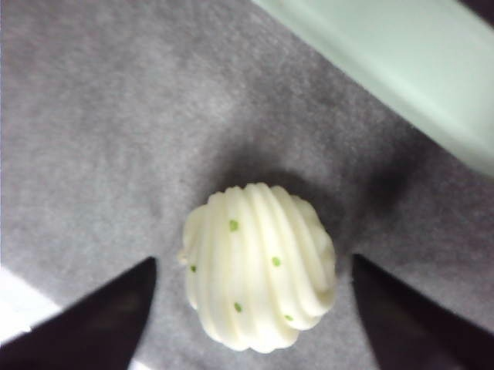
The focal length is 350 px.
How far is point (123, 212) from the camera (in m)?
0.139
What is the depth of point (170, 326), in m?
0.149
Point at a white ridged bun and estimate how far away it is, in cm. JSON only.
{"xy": [258, 266], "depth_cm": 10.2}
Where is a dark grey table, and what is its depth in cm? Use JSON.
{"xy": [93, 116], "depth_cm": 13.0}
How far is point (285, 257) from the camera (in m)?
0.103
